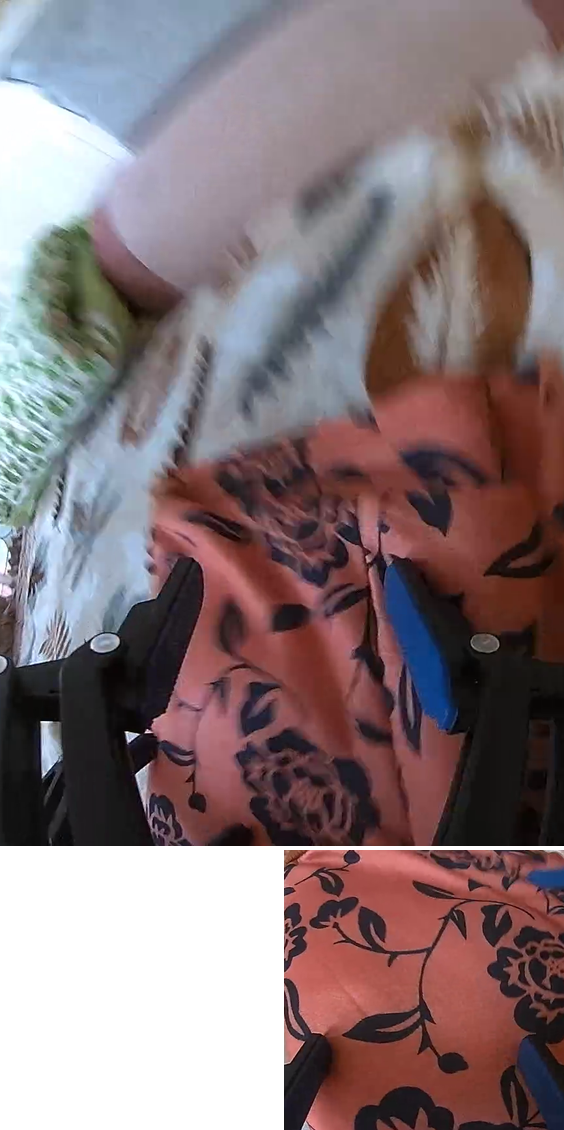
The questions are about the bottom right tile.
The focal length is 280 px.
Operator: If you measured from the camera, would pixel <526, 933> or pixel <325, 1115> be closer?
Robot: Pixel <325, 1115> is nearer.
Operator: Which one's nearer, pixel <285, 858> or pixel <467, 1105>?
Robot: Looks like pixel <467, 1105>.
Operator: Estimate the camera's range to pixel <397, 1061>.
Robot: The depth is 114 millimeters.
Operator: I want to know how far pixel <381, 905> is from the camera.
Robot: 148 millimeters from the camera.
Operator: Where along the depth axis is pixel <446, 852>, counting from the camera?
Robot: About 190 millimeters from the camera.
